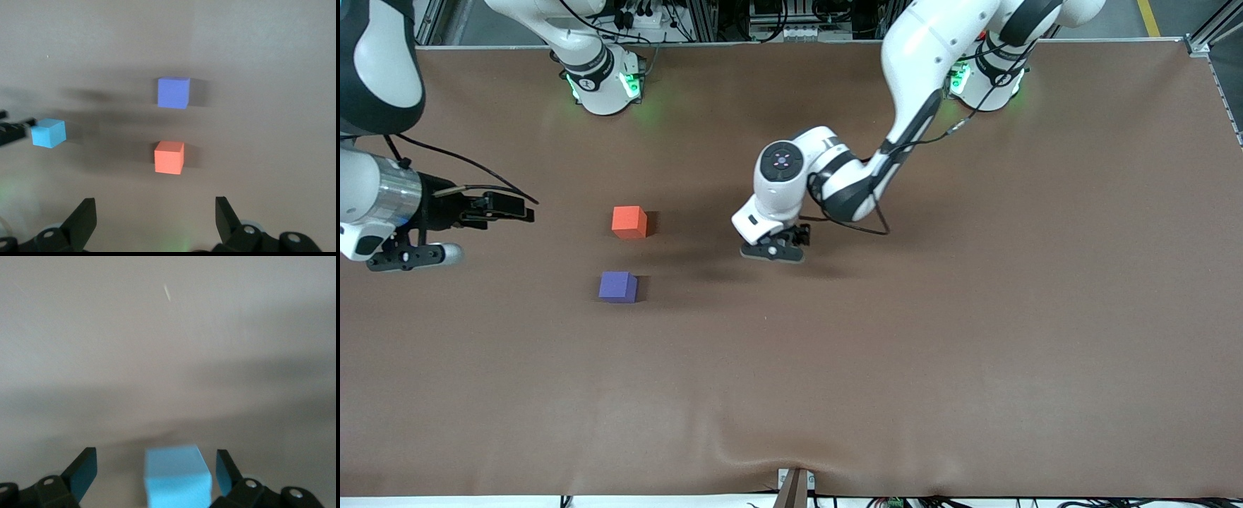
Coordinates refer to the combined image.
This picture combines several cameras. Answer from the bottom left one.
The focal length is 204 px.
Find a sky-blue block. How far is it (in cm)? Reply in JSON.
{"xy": [177, 477], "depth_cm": 17.4}
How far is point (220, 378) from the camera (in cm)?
22.7
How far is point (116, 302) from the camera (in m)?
0.21
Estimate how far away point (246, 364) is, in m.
0.23
